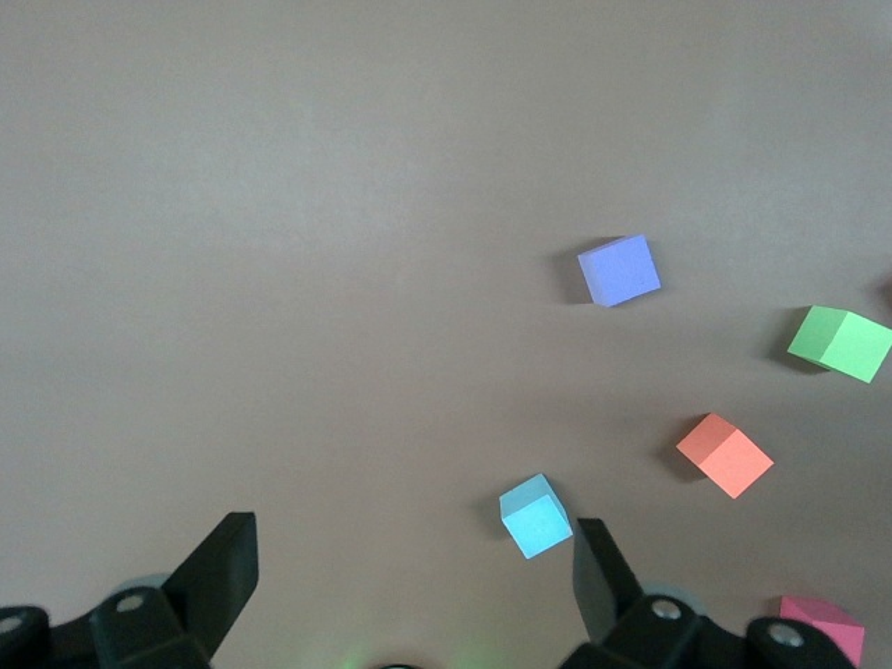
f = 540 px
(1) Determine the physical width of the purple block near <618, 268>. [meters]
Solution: 0.069
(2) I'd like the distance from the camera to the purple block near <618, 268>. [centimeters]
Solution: 56.1
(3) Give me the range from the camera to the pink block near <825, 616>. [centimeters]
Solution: 64.5
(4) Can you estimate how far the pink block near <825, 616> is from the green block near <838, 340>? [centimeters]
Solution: 34.6
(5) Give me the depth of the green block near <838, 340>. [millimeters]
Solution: 561
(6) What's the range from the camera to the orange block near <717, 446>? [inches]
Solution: 23.4
